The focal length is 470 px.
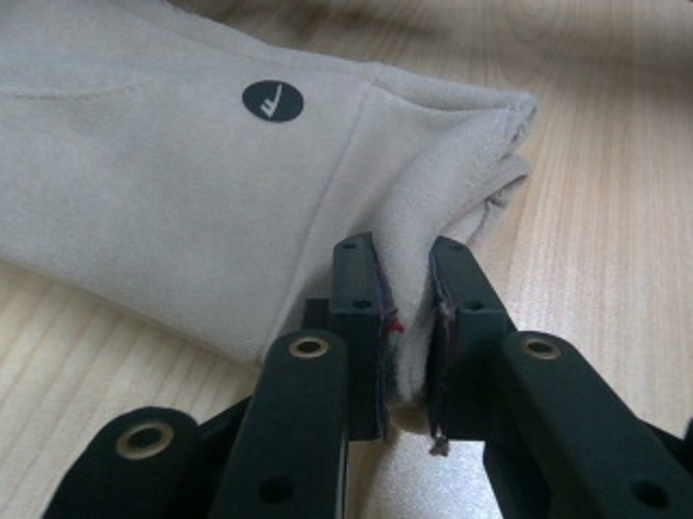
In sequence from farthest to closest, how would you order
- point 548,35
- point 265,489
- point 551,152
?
point 548,35 > point 551,152 > point 265,489

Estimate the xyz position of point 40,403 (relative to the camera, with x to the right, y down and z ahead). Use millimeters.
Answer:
(-69, 32, 106)

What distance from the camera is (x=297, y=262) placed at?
0.11 metres

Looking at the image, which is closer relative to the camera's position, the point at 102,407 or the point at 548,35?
the point at 102,407

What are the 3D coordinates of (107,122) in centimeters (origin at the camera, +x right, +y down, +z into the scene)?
(-6.1, -3.5, 12.0)

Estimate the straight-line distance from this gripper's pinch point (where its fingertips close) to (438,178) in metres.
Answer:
0.03

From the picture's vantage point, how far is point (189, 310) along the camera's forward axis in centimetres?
10.0

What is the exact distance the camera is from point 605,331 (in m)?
0.13

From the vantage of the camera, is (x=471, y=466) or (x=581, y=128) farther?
(x=581, y=128)

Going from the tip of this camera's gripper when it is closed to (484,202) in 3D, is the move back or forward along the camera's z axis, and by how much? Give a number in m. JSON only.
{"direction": "forward", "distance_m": 0.025}

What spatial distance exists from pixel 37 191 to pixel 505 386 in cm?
10.6

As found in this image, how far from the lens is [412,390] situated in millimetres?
88

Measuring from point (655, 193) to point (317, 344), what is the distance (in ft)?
0.47

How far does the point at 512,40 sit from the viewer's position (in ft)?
0.65

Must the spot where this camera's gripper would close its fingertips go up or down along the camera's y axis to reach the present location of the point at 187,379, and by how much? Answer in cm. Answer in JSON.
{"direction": "down", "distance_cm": 2.1}

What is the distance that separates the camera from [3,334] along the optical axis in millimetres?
113

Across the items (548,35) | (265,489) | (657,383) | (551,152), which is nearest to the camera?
(265,489)

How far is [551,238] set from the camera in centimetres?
14.4

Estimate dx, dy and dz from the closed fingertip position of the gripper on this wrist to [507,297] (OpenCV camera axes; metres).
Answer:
(0.034, 0.003, 0.019)

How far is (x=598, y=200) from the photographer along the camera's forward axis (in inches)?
6.09

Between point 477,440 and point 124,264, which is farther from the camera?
point 124,264

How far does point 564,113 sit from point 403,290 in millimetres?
127

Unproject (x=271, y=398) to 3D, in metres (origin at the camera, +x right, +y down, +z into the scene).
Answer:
(-0.010, 0.018, 0.061)

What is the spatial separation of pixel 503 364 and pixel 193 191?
81mm

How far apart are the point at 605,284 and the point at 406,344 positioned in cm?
8.2

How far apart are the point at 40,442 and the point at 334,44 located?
16.1cm

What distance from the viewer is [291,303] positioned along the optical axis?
103 millimetres
